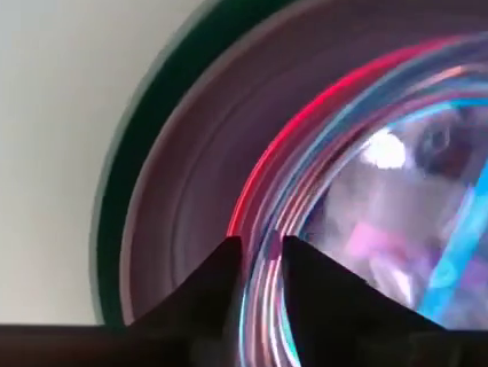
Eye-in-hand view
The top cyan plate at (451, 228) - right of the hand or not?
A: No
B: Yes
B
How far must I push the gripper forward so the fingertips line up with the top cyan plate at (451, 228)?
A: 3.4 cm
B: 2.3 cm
A
